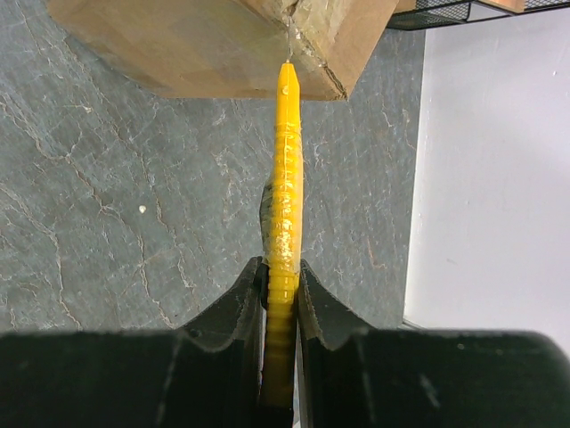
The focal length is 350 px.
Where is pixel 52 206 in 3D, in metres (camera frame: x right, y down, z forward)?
(-0.188, -0.007, 0.281)

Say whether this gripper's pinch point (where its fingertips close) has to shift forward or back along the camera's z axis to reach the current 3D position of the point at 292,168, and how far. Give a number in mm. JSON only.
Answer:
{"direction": "back", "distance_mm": 40}

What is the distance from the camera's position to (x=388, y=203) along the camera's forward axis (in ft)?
2.173

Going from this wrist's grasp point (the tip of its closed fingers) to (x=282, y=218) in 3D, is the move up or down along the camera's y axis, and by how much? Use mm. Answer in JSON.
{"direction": "up", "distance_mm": 19}

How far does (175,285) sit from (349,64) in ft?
0.984

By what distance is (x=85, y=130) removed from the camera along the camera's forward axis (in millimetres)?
285

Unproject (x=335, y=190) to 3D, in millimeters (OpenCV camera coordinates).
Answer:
(80, -38, 538)

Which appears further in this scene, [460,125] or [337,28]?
[460,125]

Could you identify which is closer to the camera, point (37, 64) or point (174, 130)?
point (37, 64)

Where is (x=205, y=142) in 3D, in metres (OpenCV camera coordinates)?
(-0.082, -0.076, 0.364)

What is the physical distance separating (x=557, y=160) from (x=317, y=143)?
1.331ft

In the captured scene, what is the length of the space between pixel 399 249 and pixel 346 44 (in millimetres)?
642

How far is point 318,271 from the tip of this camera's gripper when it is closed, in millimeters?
416

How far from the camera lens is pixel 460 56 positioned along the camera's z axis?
0.613 meters

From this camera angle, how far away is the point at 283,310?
0.329 feet

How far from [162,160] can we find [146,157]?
1.6 cm

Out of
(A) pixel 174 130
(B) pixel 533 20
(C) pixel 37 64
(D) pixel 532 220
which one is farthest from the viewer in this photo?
(D) pixel 532 220

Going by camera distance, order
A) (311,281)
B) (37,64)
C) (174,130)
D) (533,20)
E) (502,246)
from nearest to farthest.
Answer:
(311,281)
(37,64)
(174,130)
(533,20)
(502,246)

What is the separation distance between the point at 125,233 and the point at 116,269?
36 mm

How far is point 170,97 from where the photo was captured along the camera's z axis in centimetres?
31.5

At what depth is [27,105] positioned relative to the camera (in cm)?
25.5

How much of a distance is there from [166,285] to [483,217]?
59.7cm

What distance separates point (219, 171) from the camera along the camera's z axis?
384 millimetres

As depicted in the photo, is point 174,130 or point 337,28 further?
point 174,130

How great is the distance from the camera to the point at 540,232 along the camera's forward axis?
1.994 ft

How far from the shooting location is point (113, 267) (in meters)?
0.327

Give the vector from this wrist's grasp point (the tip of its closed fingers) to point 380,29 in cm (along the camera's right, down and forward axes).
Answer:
(5.1, -11.4, 2.5)
